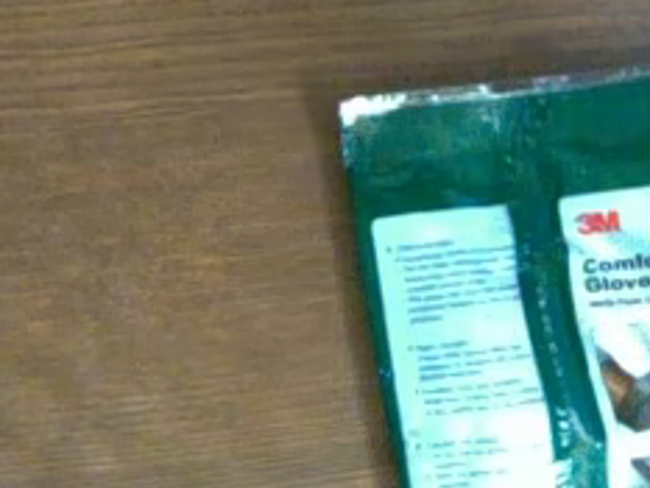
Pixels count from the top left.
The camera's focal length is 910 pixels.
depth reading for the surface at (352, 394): 14 in
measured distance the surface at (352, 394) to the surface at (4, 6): 8 in
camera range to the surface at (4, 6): 13 in
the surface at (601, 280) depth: 13 in
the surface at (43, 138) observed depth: 13 in
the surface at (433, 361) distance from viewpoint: 13 in
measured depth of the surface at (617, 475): 13 in
